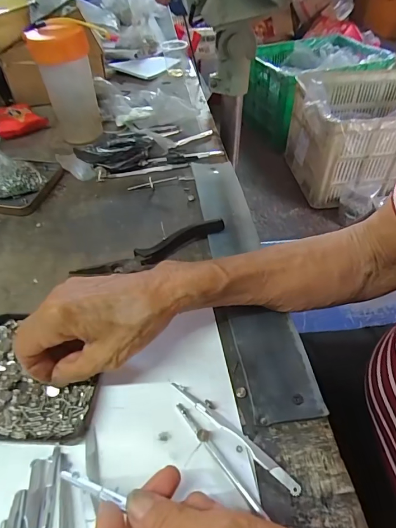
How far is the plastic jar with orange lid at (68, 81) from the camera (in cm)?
49.8
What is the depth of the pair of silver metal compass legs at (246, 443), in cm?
24.2
